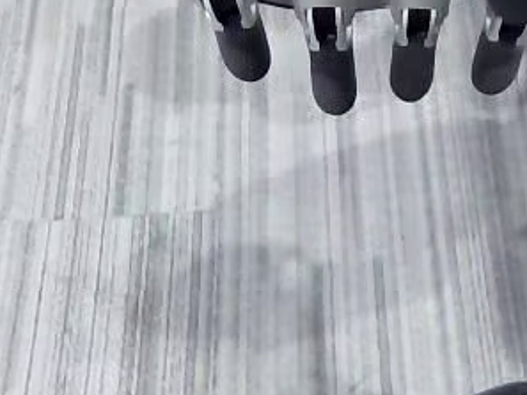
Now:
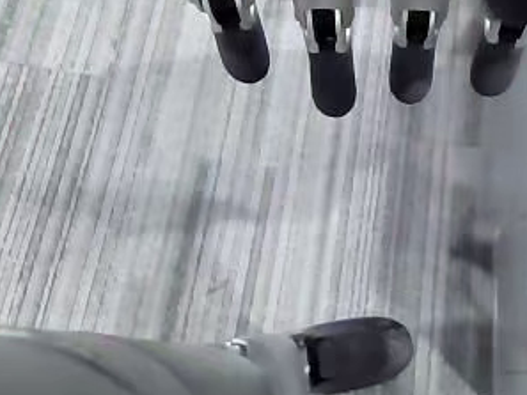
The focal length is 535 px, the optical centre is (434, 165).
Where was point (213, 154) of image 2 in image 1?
[323, 257]
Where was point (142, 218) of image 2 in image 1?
[275, 332]
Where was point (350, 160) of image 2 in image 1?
[448, 232]
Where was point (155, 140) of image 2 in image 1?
[270, 256]
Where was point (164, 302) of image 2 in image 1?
out of view
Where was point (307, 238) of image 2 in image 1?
[428, 317]
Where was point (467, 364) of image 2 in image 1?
out of view
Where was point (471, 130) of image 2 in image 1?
out of view
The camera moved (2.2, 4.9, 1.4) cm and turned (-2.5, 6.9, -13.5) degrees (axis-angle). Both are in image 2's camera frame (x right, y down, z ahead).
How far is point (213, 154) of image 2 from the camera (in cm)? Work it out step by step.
In image 1: (323, 257)
Lens distortion: small
Without the rotation = (323, 257) rotated by (2.5, -6.9, 13.5) degrees = (239, 199)
Disparity in y = 199 - 154 = 45 px
Pixels from centre = 199 - 165 = 34 px
Depth = (focal length · move down - pixels from centre · move ahead) / disparity = (535 · 4.9 - 34 · 1.4) / 45 = (2621.5 - 47.6) / 45 = 2573.9 / 45 = 57.2 cm
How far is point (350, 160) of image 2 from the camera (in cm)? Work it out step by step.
In image 1: (448, 232)
Lens distortion: small
Without the rotation = (448, 232) rotated by (2.5, -6.9, 13.5) degrees = (371, 203)
Disparity in y = 203 - 160 = 43 px
Pixels from centre = 203 - 165 = 38 px
Depth = (focal length · move down - pixels from centre · move ahead) / disparity = (535 · 4.9 - 38 · 1.4) / 43 = (2621.5 - 53.2) / 43 = 2568.3 / 43 = 59.7 cm
